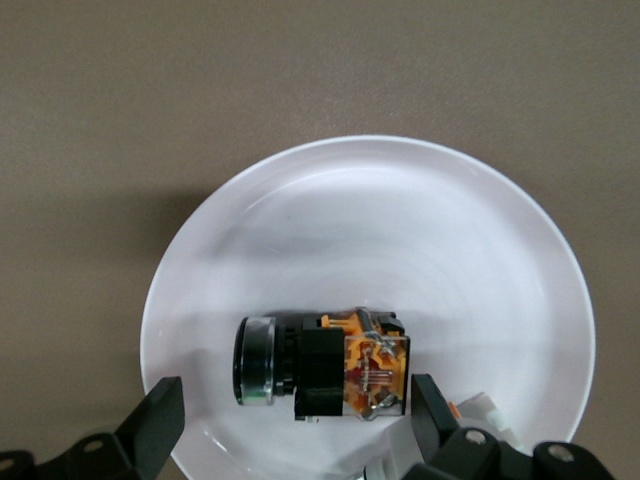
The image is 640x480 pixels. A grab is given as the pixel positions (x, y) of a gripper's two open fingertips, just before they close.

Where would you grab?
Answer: [[321, 420], [322, 290]]

